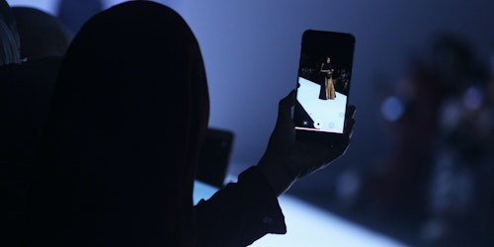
Find the true width of the smartphone at [323, 85].
Answer: A grasp on the smartphone at [323, 85] requires a jaw opening of about 0.07 meters.
how long is the thing, the smartphone at [323, 85]
Answer: The span of the smartphone at [323, 85] along its longest direction is 0.15 meters.
Can you tell how far the smartphone at [323, 85] is from the camera?
Answer: Relative to the camera, the smartphone at [323, 85] sits at a depth of 1.44 meters.
